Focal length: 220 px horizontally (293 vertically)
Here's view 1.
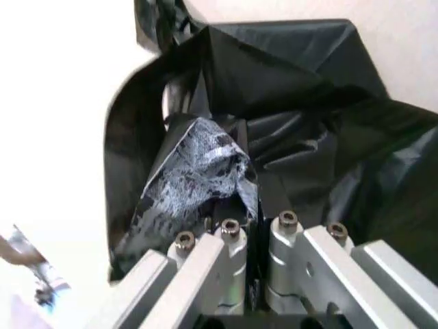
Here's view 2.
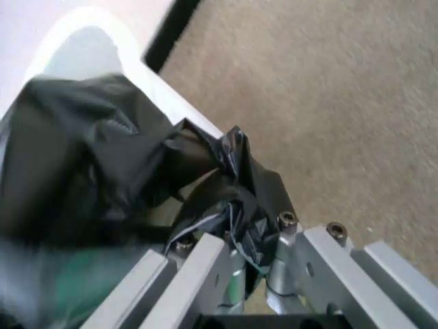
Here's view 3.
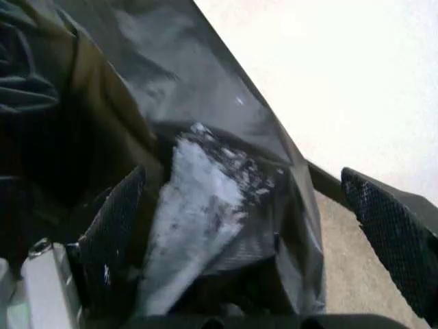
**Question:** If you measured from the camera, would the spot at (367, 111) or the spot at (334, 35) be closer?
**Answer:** the spot at (334, 35)

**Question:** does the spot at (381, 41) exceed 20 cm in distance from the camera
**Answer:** yes

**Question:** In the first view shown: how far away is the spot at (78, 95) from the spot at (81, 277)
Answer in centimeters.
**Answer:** 33.6 cm

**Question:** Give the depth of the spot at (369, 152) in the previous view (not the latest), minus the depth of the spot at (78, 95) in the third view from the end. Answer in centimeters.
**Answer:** -5.4 cm

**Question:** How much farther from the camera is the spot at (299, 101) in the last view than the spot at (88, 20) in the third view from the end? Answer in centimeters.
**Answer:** 16.1 cm

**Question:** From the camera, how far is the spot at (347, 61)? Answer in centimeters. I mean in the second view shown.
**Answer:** 32.3 cm

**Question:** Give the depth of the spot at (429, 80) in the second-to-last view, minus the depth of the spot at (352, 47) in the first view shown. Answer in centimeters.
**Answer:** 4.1 cm

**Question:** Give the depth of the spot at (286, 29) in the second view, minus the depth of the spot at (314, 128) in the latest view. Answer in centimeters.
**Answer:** -12.1 cm

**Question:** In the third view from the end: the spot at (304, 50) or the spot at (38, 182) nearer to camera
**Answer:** the spot at (304, 50)

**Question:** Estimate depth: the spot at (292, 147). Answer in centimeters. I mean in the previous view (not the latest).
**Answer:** 35.4 cm

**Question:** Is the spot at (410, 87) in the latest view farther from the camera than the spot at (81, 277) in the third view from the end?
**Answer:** no

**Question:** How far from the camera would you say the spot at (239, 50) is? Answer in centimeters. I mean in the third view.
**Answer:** 44.3 cm

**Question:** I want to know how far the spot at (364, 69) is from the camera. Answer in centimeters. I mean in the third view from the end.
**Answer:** 23.6 cm

